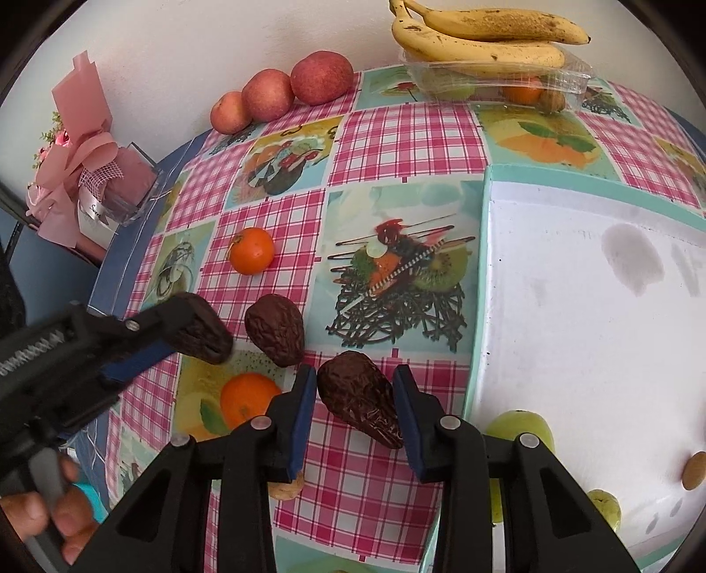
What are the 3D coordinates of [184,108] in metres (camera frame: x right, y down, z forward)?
(-0.307, -0.358, 0.328)

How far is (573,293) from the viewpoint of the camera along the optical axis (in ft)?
0.358

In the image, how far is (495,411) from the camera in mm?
108

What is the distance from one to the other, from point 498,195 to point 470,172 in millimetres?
30

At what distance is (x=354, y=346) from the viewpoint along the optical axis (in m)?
0.149

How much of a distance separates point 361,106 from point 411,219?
17.3 cm

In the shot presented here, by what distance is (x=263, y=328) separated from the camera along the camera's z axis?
14.3 cm

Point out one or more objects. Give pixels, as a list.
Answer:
- pink gift box [110, 185]
- clear plastic box [498, 83]

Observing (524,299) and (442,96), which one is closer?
(524,299)

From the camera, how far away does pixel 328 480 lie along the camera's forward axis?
126mm

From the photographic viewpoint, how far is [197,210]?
0.259 metres

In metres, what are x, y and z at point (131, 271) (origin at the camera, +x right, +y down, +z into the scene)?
(-0.322, -0.046, 0.297)

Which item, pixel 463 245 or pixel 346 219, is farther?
pixel 346 219

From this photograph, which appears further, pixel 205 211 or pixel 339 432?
pixel 205 211

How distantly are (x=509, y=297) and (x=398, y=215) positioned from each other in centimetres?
8.5

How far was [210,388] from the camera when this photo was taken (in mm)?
174

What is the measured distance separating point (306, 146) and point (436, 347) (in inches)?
8.43

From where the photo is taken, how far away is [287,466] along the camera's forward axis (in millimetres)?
62
